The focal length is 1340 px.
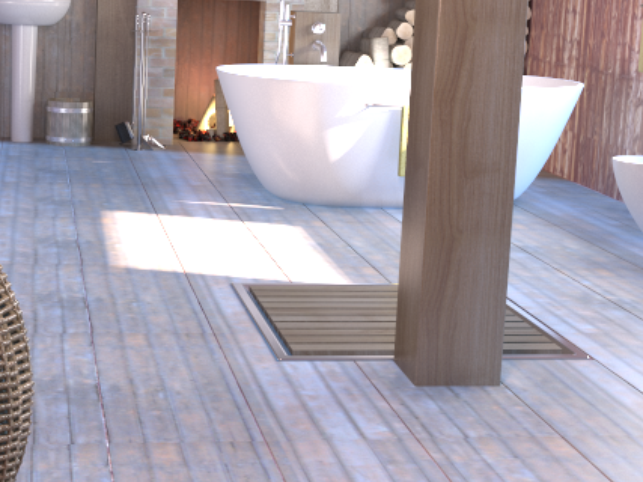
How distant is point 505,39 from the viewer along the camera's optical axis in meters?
3.72

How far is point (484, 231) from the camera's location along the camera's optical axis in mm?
3822

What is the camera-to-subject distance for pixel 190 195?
6.93 metres

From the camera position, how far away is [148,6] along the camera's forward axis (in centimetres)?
865

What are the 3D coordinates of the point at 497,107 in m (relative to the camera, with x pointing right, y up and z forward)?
(0.50, 0.38, 3.76)

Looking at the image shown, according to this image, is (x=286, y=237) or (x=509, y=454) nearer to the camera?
(x=509, y=454)

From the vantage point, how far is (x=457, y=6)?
3.67 meters

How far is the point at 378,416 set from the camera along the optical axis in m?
3.60

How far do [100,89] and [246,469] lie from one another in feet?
19.7

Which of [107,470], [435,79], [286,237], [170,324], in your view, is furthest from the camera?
[286,237]

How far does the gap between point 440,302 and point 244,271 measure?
1.52 m

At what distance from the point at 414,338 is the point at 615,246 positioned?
253cm

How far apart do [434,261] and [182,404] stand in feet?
2.68

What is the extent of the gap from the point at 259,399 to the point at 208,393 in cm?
15

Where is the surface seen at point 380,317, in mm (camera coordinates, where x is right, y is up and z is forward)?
(200, -258, 4601)

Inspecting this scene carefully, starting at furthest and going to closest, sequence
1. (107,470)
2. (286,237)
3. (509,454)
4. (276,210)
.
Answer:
(276,210)
(286,237)
(509,454)
(107,470)

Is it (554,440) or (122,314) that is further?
(122,314)

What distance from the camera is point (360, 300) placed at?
482cm

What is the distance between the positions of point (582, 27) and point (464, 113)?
4.58m

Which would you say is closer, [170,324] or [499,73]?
[499,73]

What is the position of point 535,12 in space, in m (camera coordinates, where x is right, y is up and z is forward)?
(1.42, 1.52, 8.85)

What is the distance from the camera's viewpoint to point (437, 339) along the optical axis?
3861 mm

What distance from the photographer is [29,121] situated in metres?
8.61
